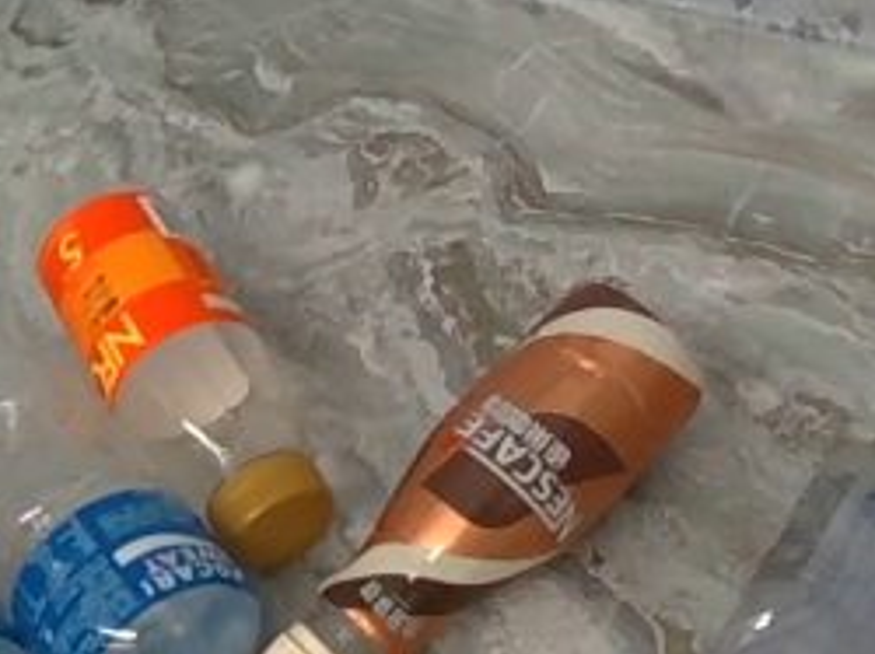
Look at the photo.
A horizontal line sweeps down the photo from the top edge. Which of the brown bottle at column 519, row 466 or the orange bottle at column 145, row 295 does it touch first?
the orange bottle
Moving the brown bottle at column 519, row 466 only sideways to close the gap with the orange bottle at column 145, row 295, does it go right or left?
left
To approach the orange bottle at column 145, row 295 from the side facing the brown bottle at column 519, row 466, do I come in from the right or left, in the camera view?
right
